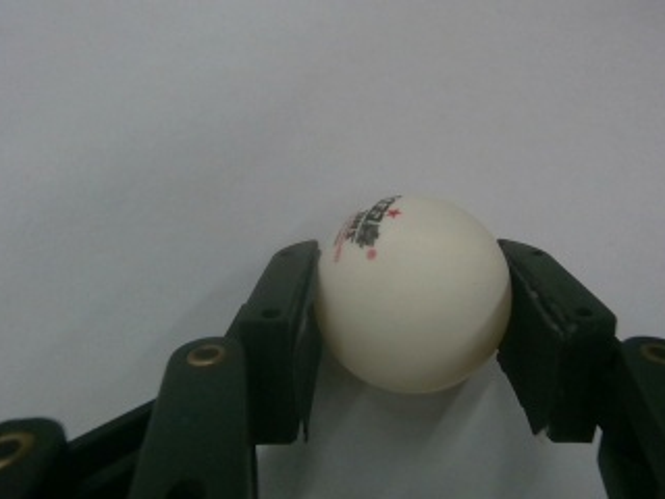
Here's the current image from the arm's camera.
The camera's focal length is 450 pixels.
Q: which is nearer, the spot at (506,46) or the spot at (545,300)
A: The nearer one is the spot at (545,300).
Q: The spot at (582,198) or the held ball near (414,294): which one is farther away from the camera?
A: Farther: the spot at (582,198)
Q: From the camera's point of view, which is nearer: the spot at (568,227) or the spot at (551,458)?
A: Closer: the spot at (551,458)
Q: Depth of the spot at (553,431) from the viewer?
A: It's roughly 7.1 cm from the lens.
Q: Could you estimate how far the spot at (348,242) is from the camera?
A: Around 7.0 cm.
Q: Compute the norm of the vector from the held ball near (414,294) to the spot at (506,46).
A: About 14.4 cm apart.
